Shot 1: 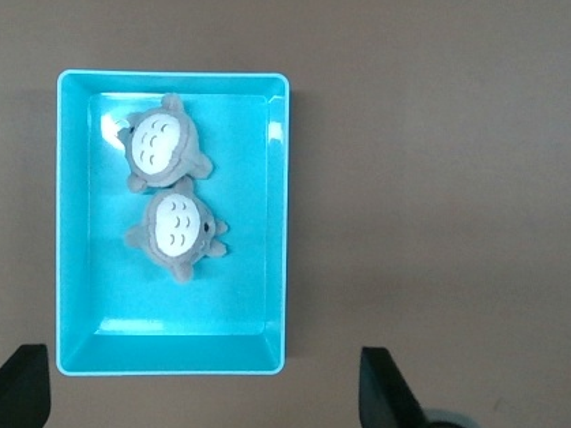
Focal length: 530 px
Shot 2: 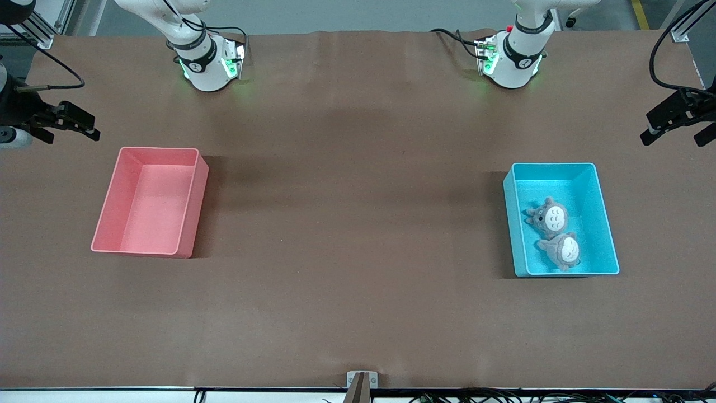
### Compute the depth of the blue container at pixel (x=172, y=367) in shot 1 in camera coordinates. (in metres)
about 0.575 meters

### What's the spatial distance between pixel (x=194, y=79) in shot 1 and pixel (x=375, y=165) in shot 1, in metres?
about 0.258 meters

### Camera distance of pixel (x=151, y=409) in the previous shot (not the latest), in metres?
about 0.665 meters

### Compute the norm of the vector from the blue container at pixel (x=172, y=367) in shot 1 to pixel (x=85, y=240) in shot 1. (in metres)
about 0.182 meters

